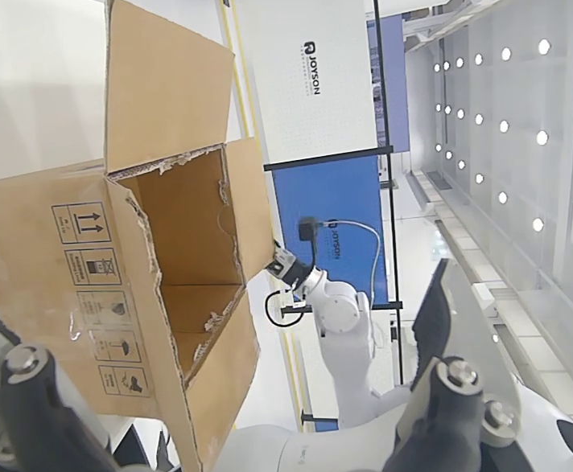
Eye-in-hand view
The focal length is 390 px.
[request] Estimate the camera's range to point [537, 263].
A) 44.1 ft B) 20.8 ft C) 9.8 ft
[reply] B) 20.8 ft
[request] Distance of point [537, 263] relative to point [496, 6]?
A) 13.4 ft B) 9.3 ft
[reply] A) 13.4 ft
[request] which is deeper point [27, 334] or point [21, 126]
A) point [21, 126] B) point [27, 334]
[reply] A) point [21, 126]
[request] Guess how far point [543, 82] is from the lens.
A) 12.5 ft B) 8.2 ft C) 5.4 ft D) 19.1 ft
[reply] D) 19.1 ft
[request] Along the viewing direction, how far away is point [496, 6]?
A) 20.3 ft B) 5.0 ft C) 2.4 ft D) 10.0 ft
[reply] A) 20.3 ft
